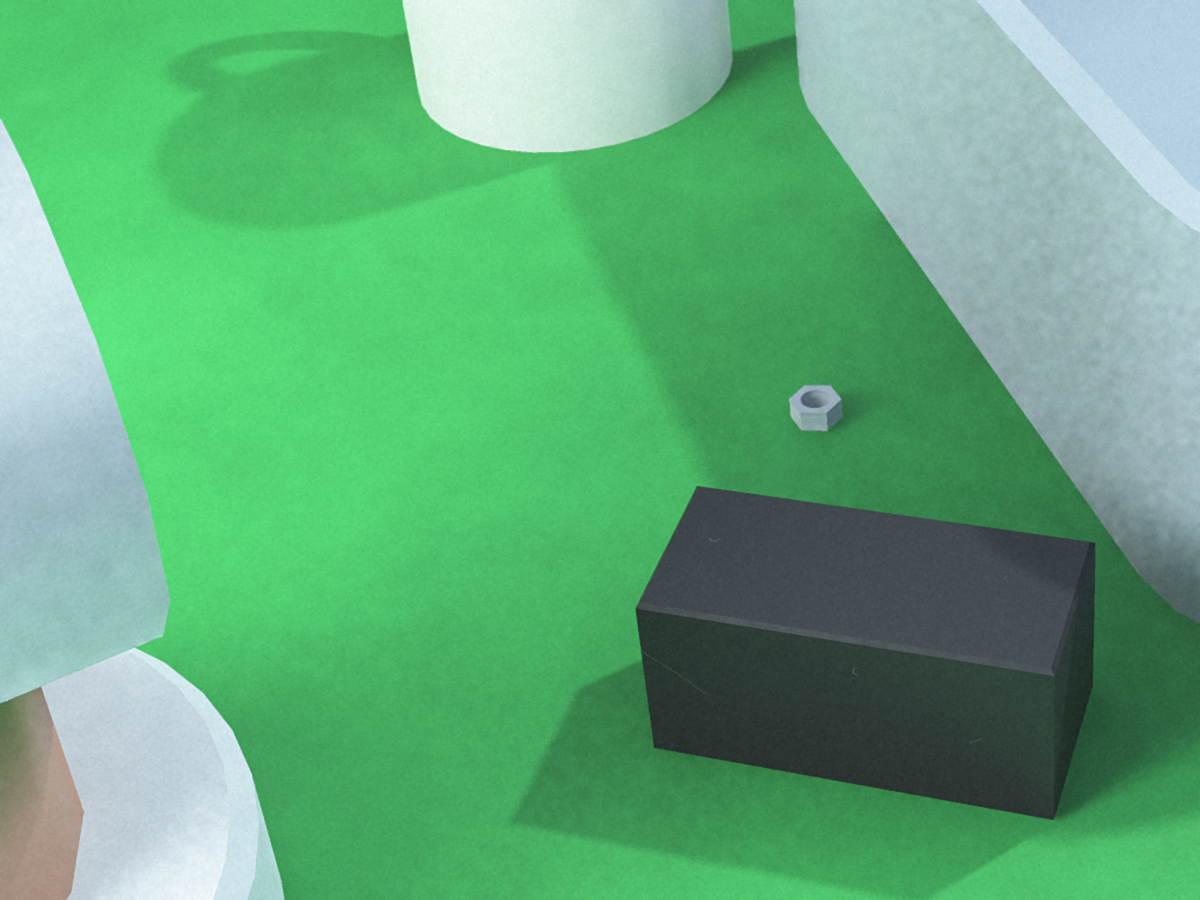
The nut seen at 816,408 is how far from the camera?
52.2 centimetres
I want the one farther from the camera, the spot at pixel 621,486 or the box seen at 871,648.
The spot at pixel 621,486
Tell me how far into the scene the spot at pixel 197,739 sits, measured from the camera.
41.9 centimetres
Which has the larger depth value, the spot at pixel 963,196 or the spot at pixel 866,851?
The spot at pixel 963,196
